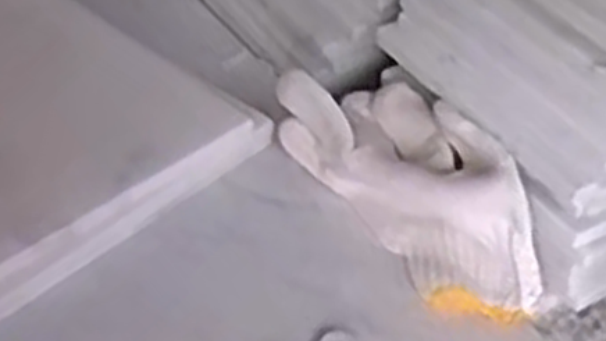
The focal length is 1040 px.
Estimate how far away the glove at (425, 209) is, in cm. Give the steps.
Edges: (294, 70), (526, 316)
Actual span ≈ 17.4 cm
Span in the image = sqrt((526 - 294)^2 + (316 - 70)^2) = 338 px
Depth = focal length * actual span / span in the image = 1040 * 17.4 / 338 = 53.5 cm
